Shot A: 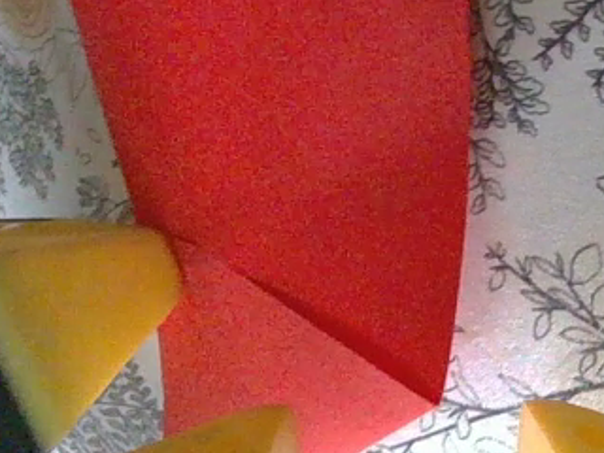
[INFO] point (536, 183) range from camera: 3.4 inches.
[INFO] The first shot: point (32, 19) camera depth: 7.1 inches.
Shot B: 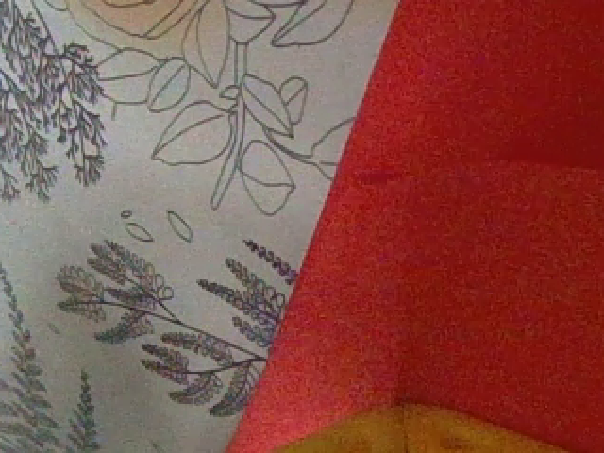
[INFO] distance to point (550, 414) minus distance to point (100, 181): -1.7 inches.
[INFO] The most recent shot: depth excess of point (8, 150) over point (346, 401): 1.5 inches.
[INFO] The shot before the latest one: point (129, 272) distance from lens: 5.7 inches.
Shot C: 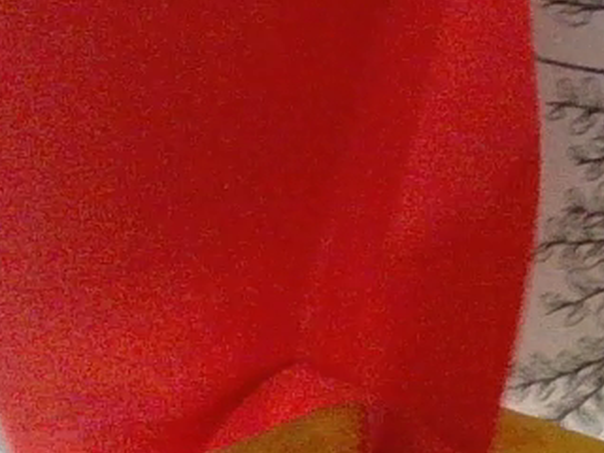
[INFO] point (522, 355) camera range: 4.2 inches.
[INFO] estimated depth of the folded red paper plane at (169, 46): 4.4 inches.
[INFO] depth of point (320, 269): 4.6 inches.
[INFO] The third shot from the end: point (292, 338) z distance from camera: 5.4 inches.
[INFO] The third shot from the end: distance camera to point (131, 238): 5.8 inches.
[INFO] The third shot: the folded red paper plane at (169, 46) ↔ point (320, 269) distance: 1.6 inches.
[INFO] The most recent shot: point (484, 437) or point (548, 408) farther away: Point (548, 408).
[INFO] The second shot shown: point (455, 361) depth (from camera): 3.3 inches.
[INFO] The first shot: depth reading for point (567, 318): 3.6 inches.
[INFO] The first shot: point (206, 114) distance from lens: 5.1 inches.
